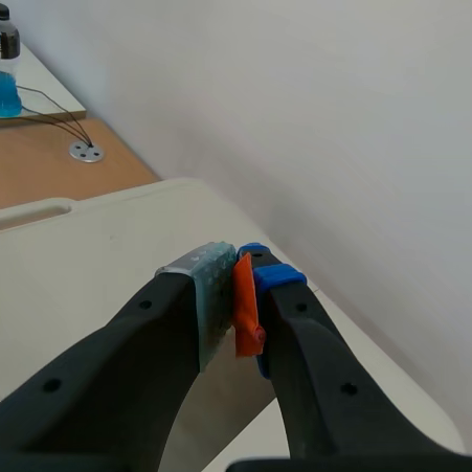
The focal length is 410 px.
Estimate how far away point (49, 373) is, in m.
0.07
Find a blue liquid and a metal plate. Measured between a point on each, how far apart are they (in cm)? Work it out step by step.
Blue liquid: pixel (2, 102), depth ~ 86.7 cm
Metal plate: pixel (82, 152), depth ~ 90.8 cm
Gap in the image plane ~ 18.4 cm
Depth gap = 90.8 - 86.7 = 4.1 cm
Total distance = sqrt(gap in the image plane**2 + depth gap**2) = sqrt(18.4**2 + 4.1**2) = 18.9 cm
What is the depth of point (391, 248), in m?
0.64
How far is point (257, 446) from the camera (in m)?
0.39
